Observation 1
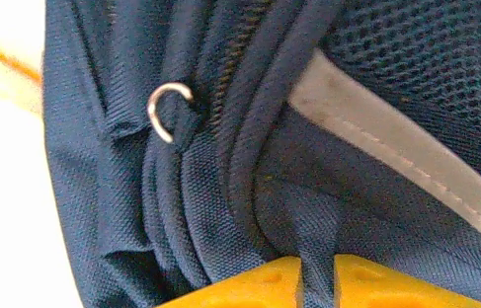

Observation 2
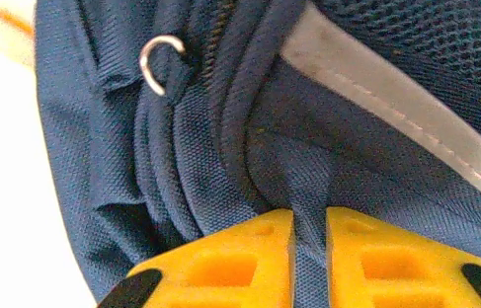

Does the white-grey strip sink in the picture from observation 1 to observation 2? no
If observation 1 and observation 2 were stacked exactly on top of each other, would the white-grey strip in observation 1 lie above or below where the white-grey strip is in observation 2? below
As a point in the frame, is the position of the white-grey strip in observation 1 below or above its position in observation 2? below
